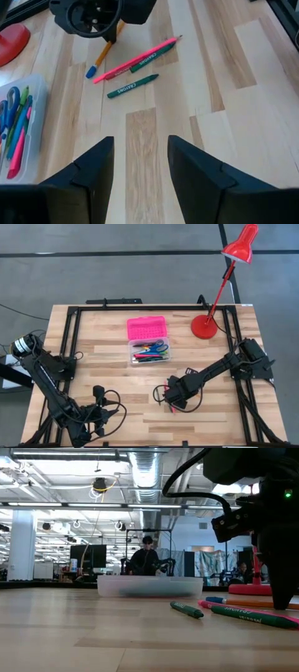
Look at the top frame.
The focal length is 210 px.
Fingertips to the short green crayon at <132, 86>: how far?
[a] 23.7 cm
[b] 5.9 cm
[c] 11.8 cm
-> a
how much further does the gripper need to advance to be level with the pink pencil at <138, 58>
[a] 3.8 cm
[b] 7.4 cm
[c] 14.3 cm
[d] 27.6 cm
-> d
